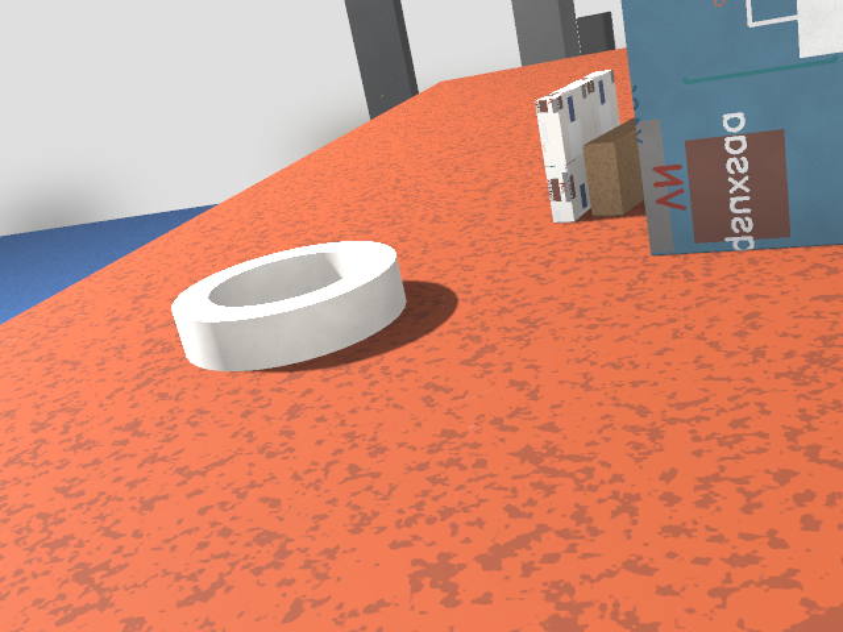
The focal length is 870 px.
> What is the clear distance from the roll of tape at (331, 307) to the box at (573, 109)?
4.5 in
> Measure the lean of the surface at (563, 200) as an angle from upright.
0°
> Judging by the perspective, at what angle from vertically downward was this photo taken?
71°
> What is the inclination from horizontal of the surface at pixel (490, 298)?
0°
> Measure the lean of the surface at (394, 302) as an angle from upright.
0°
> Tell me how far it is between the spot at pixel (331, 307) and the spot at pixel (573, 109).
8.2 in
